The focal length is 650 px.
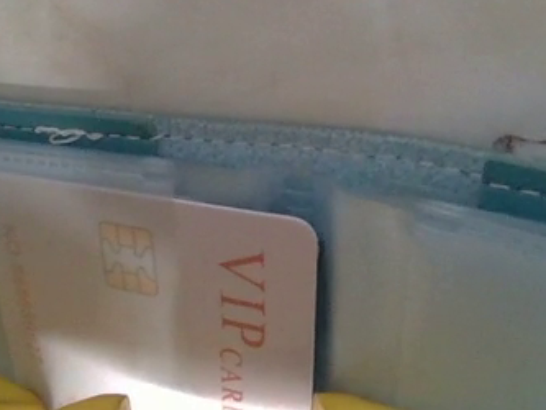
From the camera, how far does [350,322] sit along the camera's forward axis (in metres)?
0.088

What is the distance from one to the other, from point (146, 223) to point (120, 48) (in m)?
0.025

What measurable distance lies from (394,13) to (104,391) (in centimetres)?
7.5

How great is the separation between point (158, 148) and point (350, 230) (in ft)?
0.093

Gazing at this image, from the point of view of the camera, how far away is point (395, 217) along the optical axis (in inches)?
3.20

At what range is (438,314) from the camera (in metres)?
0.084

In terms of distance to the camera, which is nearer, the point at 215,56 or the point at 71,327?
the point at 215,56

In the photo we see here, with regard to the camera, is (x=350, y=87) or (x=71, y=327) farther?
(x=71, y=327)

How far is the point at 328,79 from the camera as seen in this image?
8.0 centimetres

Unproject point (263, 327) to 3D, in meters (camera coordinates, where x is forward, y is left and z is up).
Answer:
(0.091, 0.002, -0.017)

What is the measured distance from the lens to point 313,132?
8.3 cm

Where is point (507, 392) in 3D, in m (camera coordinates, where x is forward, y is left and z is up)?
(0.085, -0.029, -0.024)

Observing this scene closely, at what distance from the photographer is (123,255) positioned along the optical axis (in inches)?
3.69

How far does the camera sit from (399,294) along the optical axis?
84 mm

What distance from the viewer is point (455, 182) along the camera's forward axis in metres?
0.078

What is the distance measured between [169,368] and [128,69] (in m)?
0.046

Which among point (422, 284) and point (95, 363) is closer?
point (422, 284)

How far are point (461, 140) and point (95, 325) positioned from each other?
62 millimetres

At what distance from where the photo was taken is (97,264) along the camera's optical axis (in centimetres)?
9.6

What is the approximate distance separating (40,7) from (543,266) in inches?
2.90

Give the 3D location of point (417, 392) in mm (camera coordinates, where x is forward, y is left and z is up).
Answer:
(89, -19, -25)
